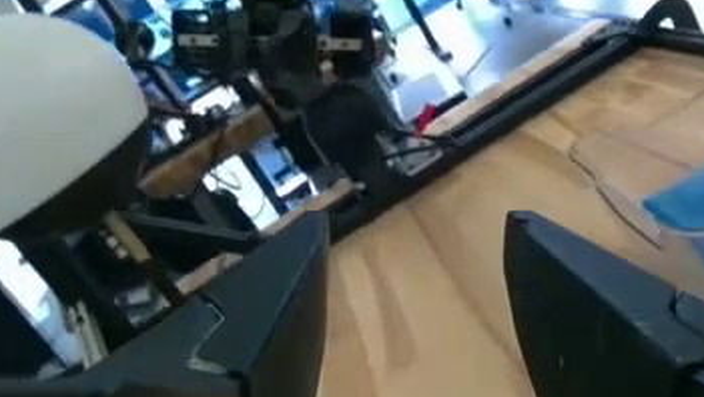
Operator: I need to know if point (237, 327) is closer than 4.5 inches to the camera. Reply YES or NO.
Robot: YES.
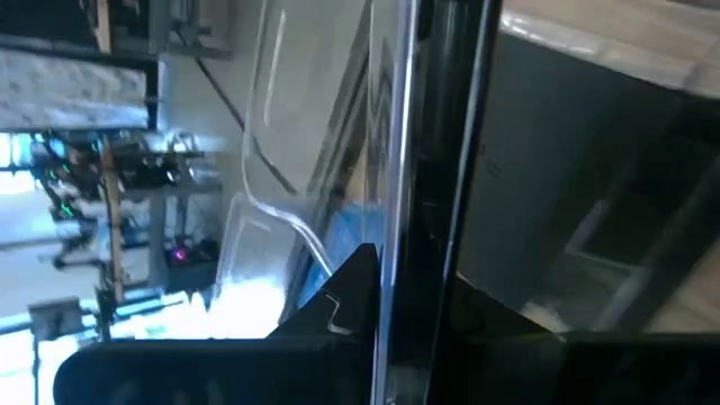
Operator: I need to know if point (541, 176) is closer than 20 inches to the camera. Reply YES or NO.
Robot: YES.
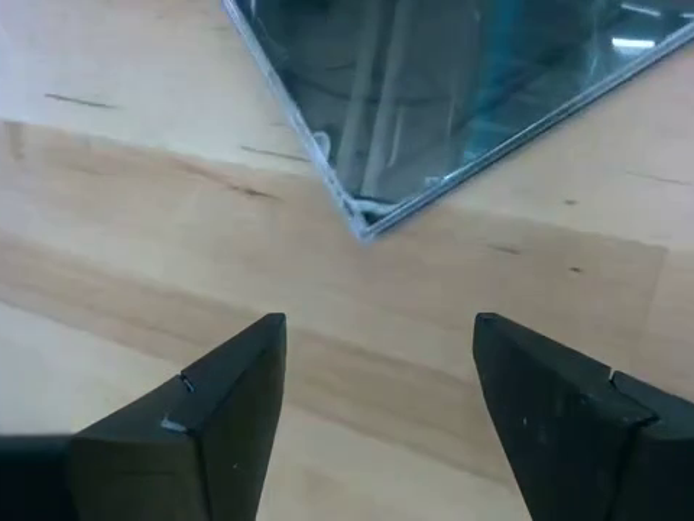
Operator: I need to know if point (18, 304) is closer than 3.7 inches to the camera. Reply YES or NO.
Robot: NO.
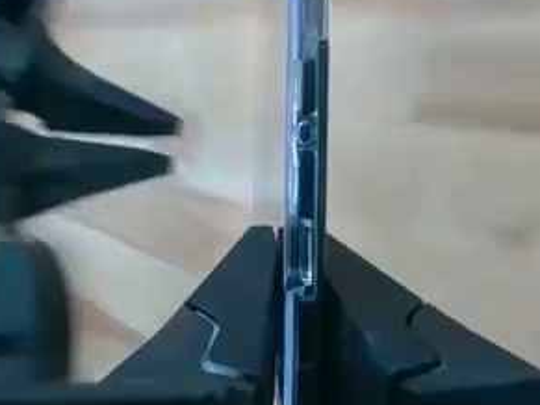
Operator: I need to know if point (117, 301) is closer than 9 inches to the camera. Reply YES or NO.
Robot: NO.
